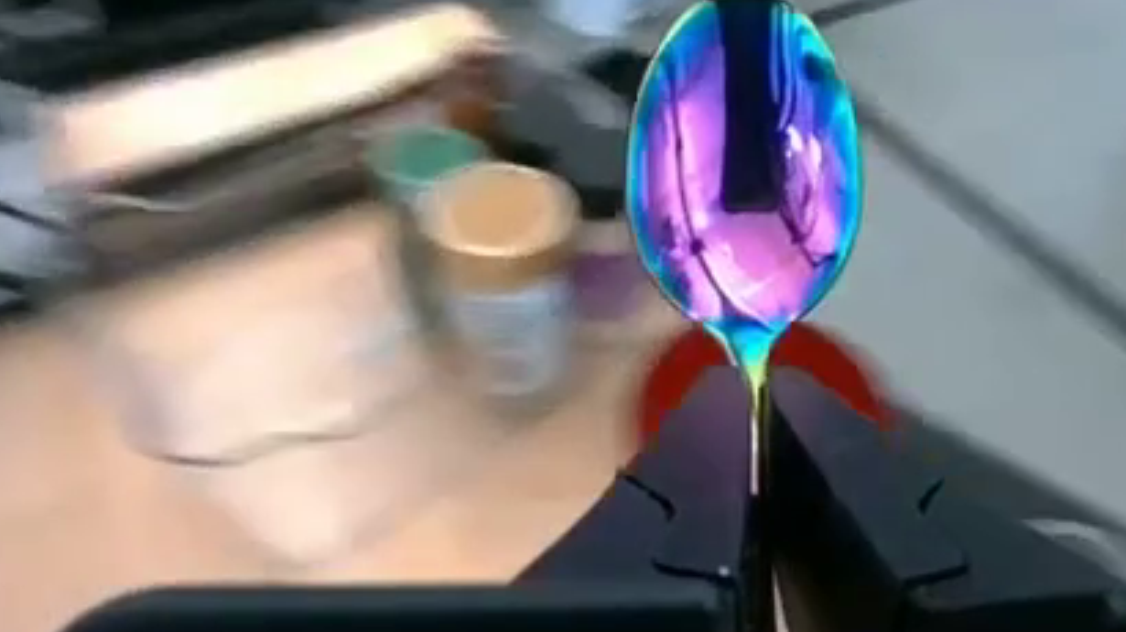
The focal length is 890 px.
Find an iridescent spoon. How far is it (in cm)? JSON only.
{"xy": [742, 130], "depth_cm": 11.0}
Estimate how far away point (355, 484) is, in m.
0.407
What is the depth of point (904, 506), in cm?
6.9
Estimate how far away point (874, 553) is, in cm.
6.3
